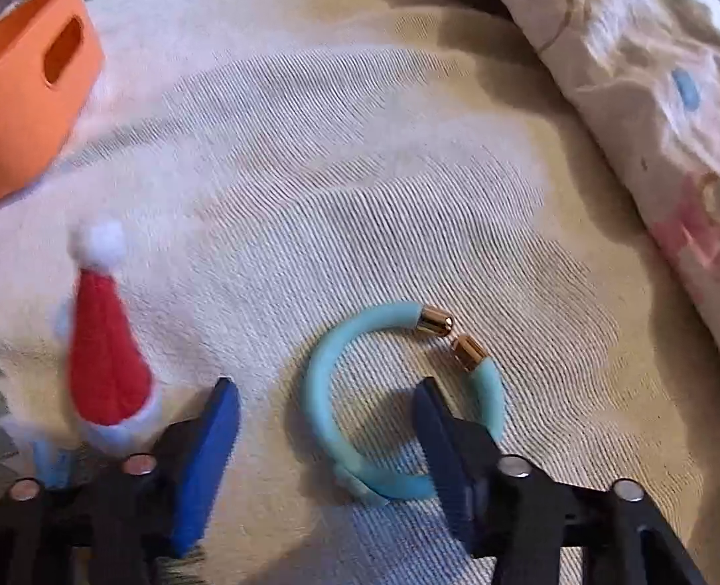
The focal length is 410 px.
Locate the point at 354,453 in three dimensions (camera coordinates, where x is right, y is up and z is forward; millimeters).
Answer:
(-1, -46, 111)

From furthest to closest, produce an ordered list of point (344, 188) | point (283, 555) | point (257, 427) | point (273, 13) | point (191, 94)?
1. point (273, 13)
2. point (191, 94)
3. point (344, 188)
4. point (257, 427)
5. point (283, 555)

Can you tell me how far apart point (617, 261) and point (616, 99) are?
0.075m

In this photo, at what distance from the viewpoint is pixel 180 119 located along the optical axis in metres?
0.170

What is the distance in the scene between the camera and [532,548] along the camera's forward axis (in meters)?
0.051

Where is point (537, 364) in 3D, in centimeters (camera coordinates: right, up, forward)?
(5.9, -2.4, 12.6)

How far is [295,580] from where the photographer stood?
0.093 metres

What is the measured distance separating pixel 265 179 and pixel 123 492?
12.7cm

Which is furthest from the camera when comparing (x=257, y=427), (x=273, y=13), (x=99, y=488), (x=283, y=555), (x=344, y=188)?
(x=273, y=13)

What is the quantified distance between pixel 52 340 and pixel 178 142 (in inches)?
4.14

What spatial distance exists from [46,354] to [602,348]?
196 millimetres

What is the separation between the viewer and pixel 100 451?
107mm

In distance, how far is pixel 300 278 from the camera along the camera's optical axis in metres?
0.134

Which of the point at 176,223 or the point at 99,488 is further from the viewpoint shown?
the point at 176,223

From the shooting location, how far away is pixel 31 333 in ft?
0.364

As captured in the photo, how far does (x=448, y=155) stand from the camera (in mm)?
158

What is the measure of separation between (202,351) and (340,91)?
0.437 ft

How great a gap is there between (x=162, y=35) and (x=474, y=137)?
222mm

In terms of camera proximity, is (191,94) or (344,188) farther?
(191,94)

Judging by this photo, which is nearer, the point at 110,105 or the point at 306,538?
the point at 306,538

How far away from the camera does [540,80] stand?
192 millimetres

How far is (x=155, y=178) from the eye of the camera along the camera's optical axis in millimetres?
159

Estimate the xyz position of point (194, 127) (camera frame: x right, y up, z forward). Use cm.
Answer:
(-7.7, 7.8, 17.1)
